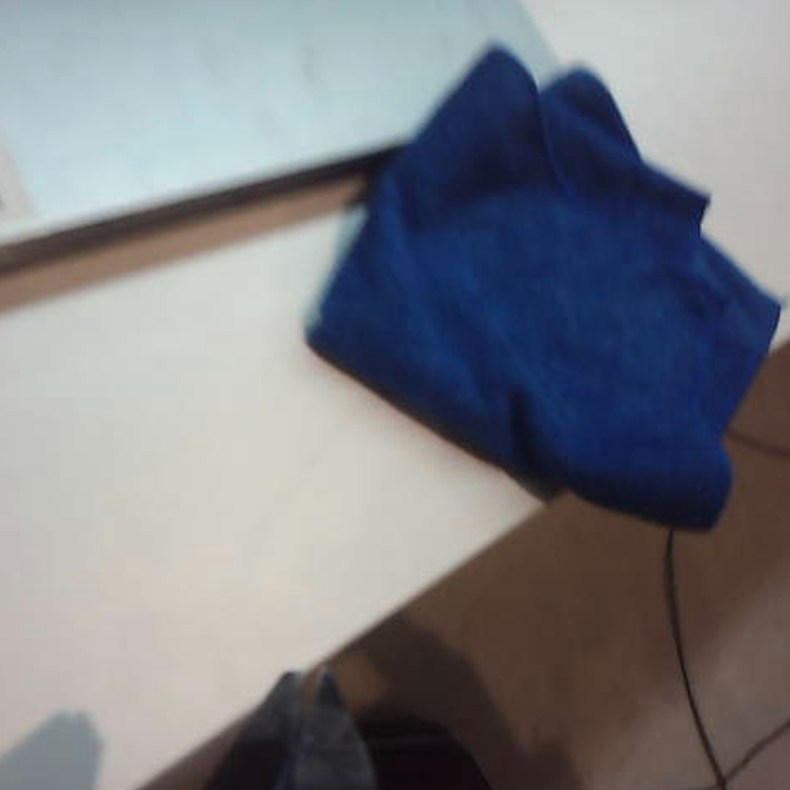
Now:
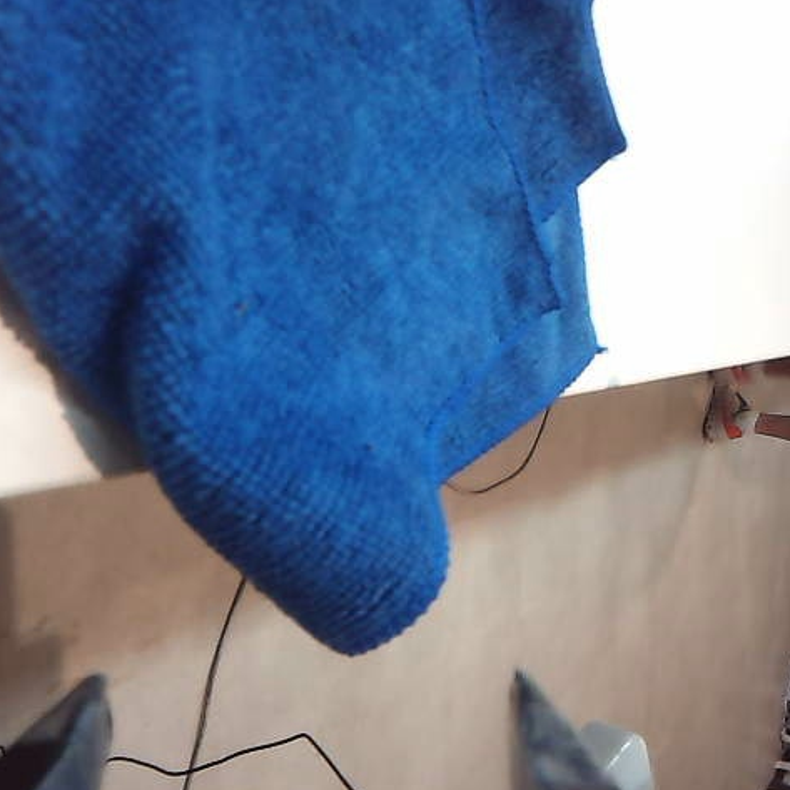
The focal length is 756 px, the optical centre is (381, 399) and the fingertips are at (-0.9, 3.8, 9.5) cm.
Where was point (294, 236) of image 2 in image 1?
[563, 360]
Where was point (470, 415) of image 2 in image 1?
[713, 384]
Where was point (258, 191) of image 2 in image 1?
[537, 353]
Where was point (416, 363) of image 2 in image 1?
[660, 379]
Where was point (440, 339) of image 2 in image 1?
[665, 360]
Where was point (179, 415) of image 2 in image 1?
[563, 454]
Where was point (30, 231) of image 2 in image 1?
[474, 420]
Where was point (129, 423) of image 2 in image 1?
[544, 469]
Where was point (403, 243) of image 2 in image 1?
[615, 330]
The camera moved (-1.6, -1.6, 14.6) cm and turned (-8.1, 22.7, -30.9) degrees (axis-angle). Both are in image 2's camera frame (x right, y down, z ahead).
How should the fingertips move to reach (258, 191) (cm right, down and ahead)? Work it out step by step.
In image 1: (537, 353)
Lens distortion: small
Without the rotation = (537, 353) rotated by (8.1, -22.7, 30.9) degrees = (278, 256)
Disparity in y = 256 - 191 = 65 px
Pixels from centre = 256 - 399 = -143 px
Depth = (focal length * move down - pixels from centre * move ahead) / disparity = (756 * (-1.6) - (-143) * 14.6) / 65 = (-1209.6 - (-2087.8)) / 65 = 878.2 / 65 = 13.5 cm
Right of the camera = (x - centre x) * depth / focal length = (258 - 381) * 13.5 / 756 = -2.2 cm
Down from the camera = (y - centre y) * depth / focal length = (191 - 399) * 13.5 / 756 = -3.7 cm
From the fingertips = (right, down, depth) - fingertips = (-2.2, -3.7, 13.5) - (-0.9, 3.8, 9.5) = (-1.3, -7.5, 4.0) cm
If I closed now, would that point be between the fingertips? no
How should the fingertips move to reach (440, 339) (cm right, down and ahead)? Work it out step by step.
In image 1: (665, 360)
Lens distortion: small
Without the rotation = (665, 360) rotated by (8.1, -22.7, 30.9) degrees = (376, 328)
Disparity in x = 376 - 440 = -64 px
Pixels from centre = 376 - 381 = -5 px
Depth = (focal length * move right - pixels from centre * move ahead) / disparity = (756 * (-1.6) - (-5) * 14.6) / (-64) = (-1209.6 - (-73)) / (-64) = -1136.6 / (-64) = 17.8 cm
Right of the camera = (x - centre x) * depth / focal length = (440 - 381) * 17.8 / 756 = 1.4 cm
Down from the camera = (y - centre y) * depth / focal length = (339 - 399) * 17.8 / 756 = -1.4 cm
From the fingertips = (right, down, depth) - fingertips = (1.4, -1.4, 17.8) - (-0.9, 3.8, 9.5) = (2.3, -5.2, 8.3) cm
If I closed now, would that point be between the fingertips? no
